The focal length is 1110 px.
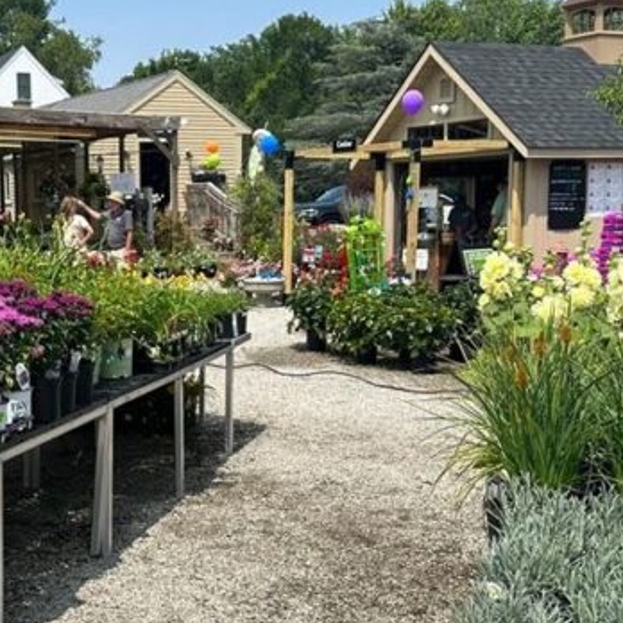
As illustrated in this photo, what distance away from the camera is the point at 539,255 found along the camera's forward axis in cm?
1478

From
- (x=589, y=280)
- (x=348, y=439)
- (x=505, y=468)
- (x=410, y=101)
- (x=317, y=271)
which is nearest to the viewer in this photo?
(x=505, y=468)

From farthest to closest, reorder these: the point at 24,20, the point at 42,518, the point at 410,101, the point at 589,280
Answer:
the point at 24,20 → the point at 410,101 → the point at 42,518 → the point at 589,280

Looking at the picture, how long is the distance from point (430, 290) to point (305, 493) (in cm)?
508

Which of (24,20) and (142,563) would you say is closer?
(142,563)

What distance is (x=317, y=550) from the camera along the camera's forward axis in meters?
4.78

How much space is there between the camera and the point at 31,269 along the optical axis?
5483mm

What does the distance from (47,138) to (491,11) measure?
57240mm

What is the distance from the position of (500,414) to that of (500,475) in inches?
8.3

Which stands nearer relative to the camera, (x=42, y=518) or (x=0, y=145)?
(x=42, y=518)

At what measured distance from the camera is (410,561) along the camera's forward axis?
466 centimetres

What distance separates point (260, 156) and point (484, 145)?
11197mm

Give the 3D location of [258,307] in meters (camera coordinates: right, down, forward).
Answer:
(-0.74, -0.06, 15.51)

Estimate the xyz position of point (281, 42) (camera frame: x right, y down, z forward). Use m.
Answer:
(-1.82, -16.37, 68.32)

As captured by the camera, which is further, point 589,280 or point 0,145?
point 0,145

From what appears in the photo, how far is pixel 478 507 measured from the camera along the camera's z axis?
5589 mm

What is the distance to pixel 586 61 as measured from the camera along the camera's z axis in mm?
17806

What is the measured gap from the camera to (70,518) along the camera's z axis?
5.23m

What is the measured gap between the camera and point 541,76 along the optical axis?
16.7 m

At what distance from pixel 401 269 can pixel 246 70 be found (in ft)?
169

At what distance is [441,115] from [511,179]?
2.18m

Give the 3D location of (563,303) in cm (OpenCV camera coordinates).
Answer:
(99, -3, 440)

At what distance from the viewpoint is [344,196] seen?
98.1 ft
